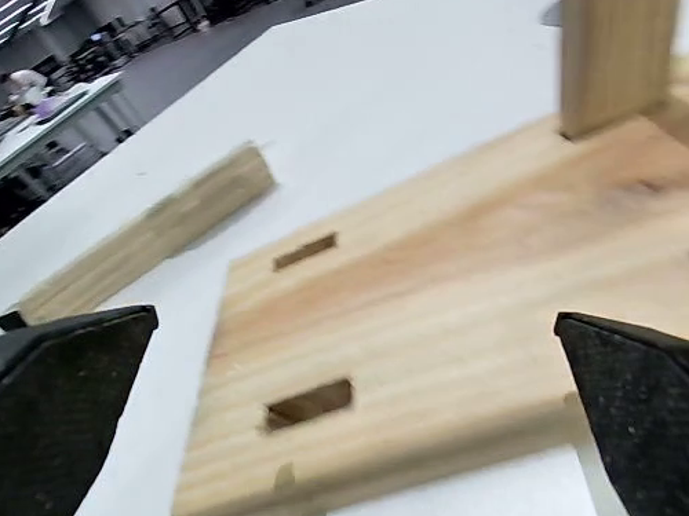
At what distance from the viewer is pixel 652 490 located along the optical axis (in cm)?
6.5

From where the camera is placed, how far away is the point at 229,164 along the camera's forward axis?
320 millimetres

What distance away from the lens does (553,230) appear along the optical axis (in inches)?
5.87

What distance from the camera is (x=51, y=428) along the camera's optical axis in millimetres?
68

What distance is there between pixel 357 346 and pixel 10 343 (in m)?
0.104

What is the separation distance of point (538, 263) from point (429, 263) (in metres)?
0.040

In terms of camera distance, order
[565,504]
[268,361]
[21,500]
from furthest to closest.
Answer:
[268,361] → [565,504] → [21,500]

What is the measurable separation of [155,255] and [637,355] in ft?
1.048

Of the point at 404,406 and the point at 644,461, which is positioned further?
the point at 404,406

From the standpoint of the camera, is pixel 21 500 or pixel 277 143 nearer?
pixel 21 500

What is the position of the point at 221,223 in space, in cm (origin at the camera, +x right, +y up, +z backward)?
(-9.4, 2.6, -32.6)

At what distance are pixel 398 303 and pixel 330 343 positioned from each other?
30 millimetres

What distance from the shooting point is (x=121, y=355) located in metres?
0.085

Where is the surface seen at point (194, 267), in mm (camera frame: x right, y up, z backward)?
(-102, -7, -290)

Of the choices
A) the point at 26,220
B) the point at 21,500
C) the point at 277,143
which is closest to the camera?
the point at 21,500

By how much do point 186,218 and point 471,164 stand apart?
0.217 metres

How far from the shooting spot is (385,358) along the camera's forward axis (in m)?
0.141

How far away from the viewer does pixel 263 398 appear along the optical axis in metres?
0.153

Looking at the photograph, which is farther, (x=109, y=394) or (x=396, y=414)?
(x=396, y=414)

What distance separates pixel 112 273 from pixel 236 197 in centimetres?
10.7

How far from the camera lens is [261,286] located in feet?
0.685

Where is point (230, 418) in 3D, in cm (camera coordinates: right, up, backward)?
(-4.3, -6.1, -15.4)

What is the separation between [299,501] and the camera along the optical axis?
12.8cm
